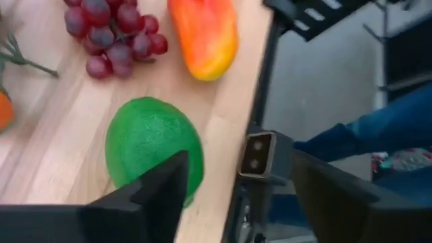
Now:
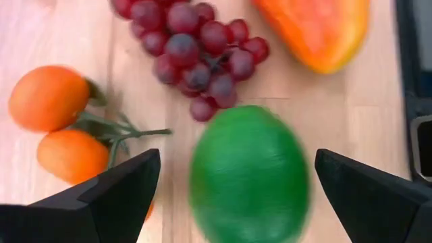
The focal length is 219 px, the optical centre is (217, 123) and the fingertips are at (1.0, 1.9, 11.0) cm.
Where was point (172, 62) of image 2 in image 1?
[84, 15]
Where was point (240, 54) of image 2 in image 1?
[143, 38]
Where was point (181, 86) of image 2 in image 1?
[86, 41]
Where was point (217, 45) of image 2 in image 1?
[128, 25]
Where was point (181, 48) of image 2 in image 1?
[96, 7]
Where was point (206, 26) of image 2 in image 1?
[125, 6]
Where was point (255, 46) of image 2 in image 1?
[157, 39]
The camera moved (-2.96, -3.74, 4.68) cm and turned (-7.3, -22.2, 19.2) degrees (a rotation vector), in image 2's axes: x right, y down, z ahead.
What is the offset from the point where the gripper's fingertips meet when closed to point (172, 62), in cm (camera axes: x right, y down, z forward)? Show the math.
In image 1: (84, 15)
Lens distortion: small
With the camera's turn undone = (84, 15) rotated by (7.3, 22.2, -19.2) degrees = (149, 32)
Disparity in y = 32 - 62 = -30 px
Pixels from centre = 32 - 123 = -91 px
Depth = (focal length × move down - pixels from centre × move ahead) / disparity = (219 × (-3.74) - (-91) × 4.68) / (-30) = (-819.06 - (-425.88)) / (-30) = -393.18 / (-30) = 13.1 cm
Right of the camera = (x - centre x) × depth / focal length = (172 - 217) × 13.1 / 219 = -2.7 cm
Down from the camera = (y - centre y) × depth / focal length = (62 - 123) × 13.1 / 219 = -3.6 cm
From the fingertips = (right, down, depth) - fingertips = (-2.7, -3.6, 13.1) - (1.0, 1.9, 11.0) = (-3.7, -5.5, 2.1) cm
Between the fingers? no
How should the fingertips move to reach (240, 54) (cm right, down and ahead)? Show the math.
In image 1: (143, 38)
Lens distortion: small
With the camera's turn undone = (143, 38) rotated by (7.3, 22.2, -19.2) degrees = (200, 27)
Disparity in x = 200 - 240 = -40 px
Pixels from centre = 200 - 217 = -17 px
Depth = (focal length × move right - pixels from centre × move ahead) / disparity = (219 × (-2.96) - (-17) × 4.68) / (-40) = (-648.24 - (-79.56)) / (-40) = -568.68 / (-40) = 14.2 cm
Right of the camera = (x - centre x) × depth / focal length = (240 - 217) × 14.2 / 219 = 1.5 cm
Down from the camera = (y - centre y) × depth / focal length = (54 - 123) × 14.2 / 219 = -4.5 cm
From the fingertips = (right, down, depth) - fingertips = (1.5, -4.5, 14.2) - (1.0, 1.9, 11.0) = (0.5, -6.4, 3.2) cm
Between the fingers? no
